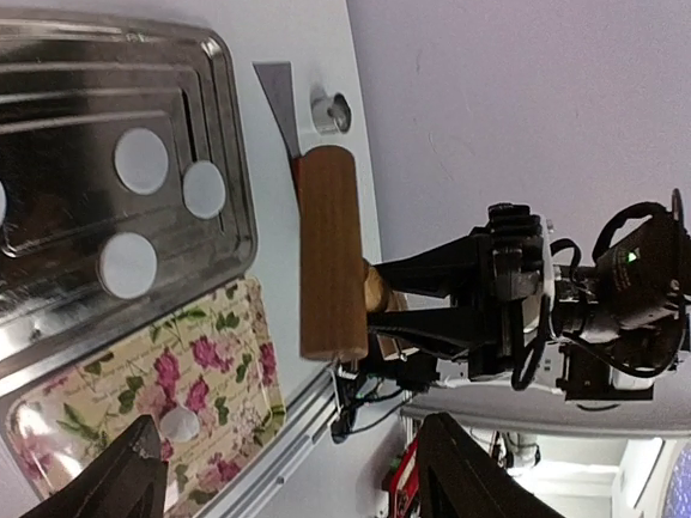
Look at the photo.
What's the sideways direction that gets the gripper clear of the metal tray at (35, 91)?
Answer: Right
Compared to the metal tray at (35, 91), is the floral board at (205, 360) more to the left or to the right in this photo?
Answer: Right
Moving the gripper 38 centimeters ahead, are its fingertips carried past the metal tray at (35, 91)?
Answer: Yes
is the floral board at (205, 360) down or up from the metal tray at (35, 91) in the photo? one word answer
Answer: Down
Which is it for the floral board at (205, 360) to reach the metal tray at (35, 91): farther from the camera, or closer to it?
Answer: Closer
